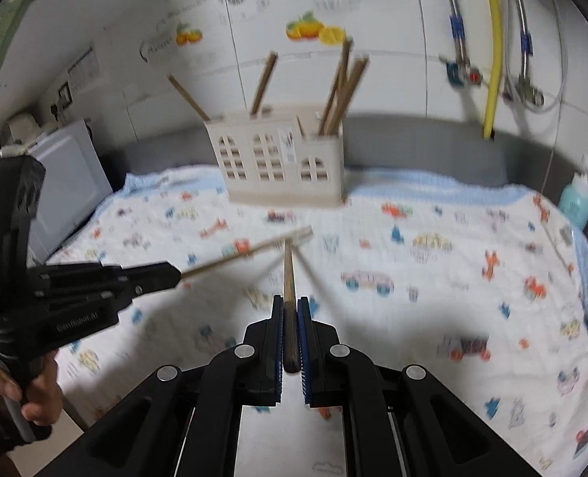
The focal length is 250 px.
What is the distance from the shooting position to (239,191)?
0.391 meters

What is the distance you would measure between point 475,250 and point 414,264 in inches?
3.71

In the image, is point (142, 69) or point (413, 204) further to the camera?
point (142, 69)

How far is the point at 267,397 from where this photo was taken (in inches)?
2.51

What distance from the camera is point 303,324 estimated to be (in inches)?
3.96

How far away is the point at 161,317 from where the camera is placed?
0.241 meters

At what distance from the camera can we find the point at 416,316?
0.208 meters

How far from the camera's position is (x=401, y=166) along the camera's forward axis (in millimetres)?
404

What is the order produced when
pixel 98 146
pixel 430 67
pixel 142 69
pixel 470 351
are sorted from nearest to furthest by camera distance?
pixel 470 351
pixel 430 67
pixel 142 69
pixel 98 146

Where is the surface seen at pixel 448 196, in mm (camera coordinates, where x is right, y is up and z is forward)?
(256, 70, 350)

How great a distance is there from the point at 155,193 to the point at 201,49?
0.334m

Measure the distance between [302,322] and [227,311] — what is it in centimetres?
16.2

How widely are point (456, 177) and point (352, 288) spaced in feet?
1.065

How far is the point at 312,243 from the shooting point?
0.305 meters

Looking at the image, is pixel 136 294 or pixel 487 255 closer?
pixel 136 294

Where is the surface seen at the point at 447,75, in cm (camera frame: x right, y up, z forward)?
(26.1, 27.5, 29.0)

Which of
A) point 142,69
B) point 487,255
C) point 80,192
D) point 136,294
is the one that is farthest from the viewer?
point 80,192

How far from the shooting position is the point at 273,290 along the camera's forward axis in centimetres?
25.5

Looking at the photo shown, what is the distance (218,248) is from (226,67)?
341mm

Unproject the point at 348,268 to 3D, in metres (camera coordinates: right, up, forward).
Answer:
(0.059, -0.033, 0.266)

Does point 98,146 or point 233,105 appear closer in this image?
point 233,105

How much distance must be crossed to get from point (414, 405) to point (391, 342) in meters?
0.158

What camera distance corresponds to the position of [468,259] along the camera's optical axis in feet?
0.805
